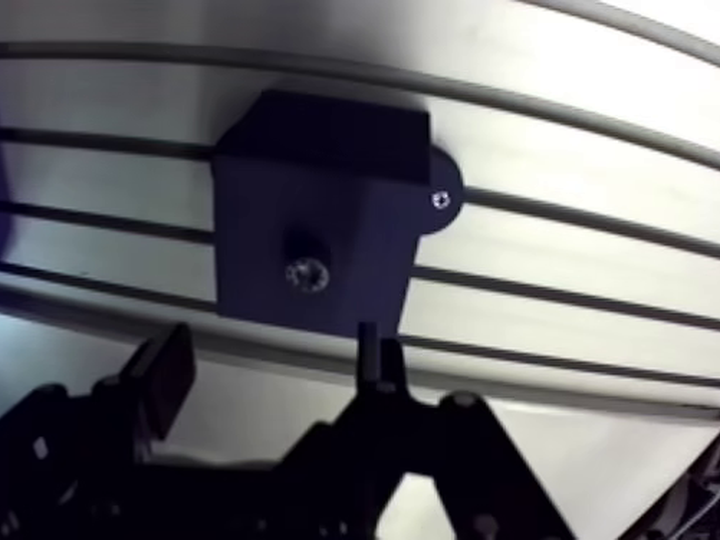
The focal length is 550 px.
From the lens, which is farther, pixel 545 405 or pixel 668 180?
pixel 545 405

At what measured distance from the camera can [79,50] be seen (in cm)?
23.3

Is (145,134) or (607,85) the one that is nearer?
(607,85)

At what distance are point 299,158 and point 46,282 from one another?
236 mm

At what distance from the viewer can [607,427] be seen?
336 mm

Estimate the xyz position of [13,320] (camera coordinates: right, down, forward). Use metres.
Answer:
(-0.243, 0.034, 0.330)

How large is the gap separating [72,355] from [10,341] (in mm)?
58

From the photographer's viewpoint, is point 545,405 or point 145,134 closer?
point 145,134

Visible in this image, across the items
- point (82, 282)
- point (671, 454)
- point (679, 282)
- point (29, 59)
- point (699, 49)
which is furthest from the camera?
point (671, 454)

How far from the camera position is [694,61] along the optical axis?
201 mm

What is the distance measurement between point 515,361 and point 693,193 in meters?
0.15

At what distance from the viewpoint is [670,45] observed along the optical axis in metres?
0.20

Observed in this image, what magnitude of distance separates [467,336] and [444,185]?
10.5cm

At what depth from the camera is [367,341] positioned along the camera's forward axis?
15.7cm

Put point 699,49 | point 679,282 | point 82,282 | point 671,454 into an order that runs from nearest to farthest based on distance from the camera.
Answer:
point 699,49 → point 679,282 → point 82,282 → point 671,454

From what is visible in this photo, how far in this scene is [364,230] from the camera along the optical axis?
0.19m

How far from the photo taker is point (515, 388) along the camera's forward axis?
1.096 feet

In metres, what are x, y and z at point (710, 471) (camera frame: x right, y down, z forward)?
(0.279, 0.159, 0.352)

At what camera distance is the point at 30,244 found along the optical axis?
11.91 inches

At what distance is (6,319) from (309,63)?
277 mm

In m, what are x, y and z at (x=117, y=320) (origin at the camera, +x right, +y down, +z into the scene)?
(-0.158, 0.032, 0.332)

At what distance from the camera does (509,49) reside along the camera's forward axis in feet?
0.70

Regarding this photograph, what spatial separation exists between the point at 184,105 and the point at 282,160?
0.304 feet
